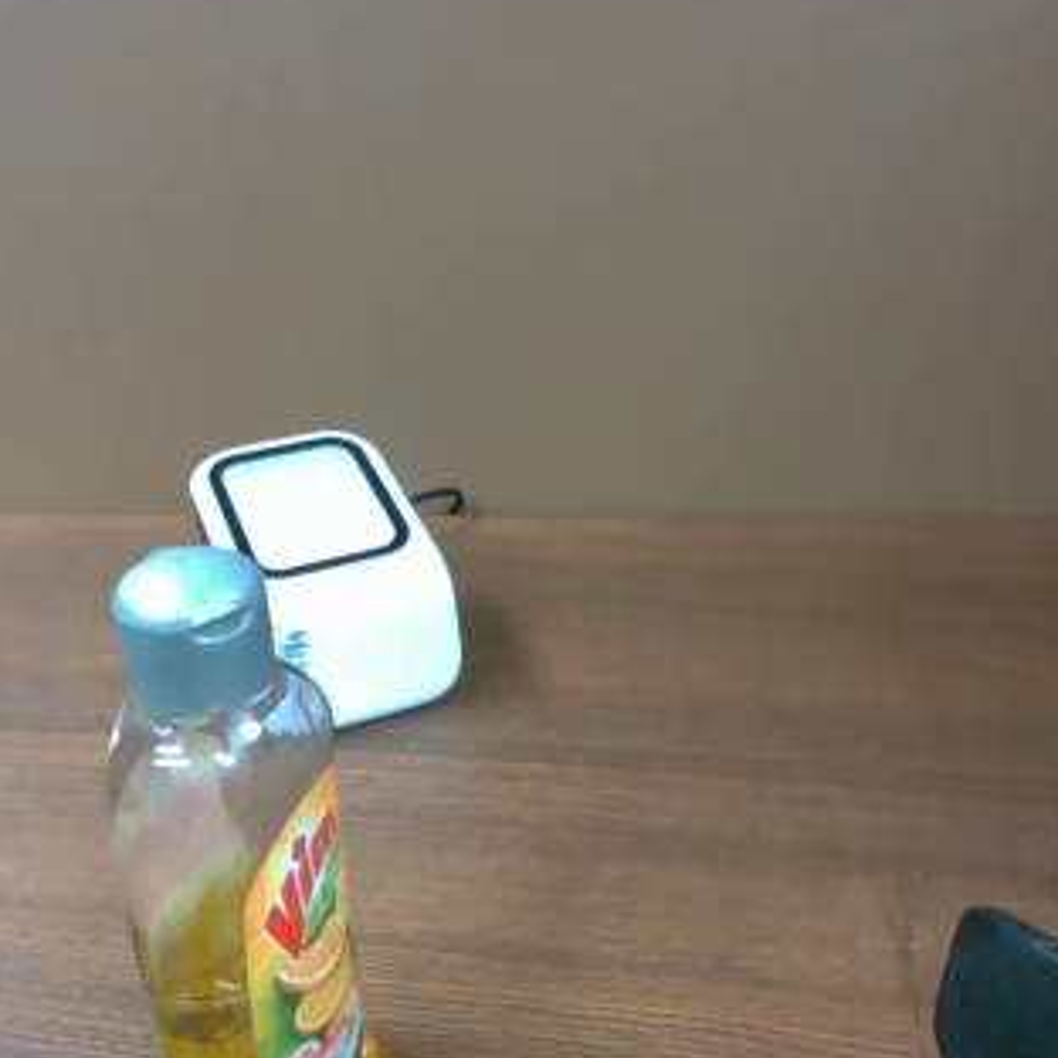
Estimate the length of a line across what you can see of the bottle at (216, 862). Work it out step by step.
Actual size ≈ 4.8 cm
Opposite edges: (124, 875), (342, 846)
Apparent size = √((342 - 124)² + (875 - 846)²) = 220 px
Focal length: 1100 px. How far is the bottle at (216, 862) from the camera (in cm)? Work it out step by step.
Distance = focal length × actual size / apparent size = 1100 × 4.8 / 220 = 24.0 cm
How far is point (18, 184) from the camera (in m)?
0.600
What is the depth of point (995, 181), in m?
0.509
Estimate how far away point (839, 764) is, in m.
0.413
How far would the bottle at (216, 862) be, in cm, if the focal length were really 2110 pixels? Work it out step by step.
Distance = focal length × actual size / apparent size = 2110 × 4.8 / 220 = 46.0 cm
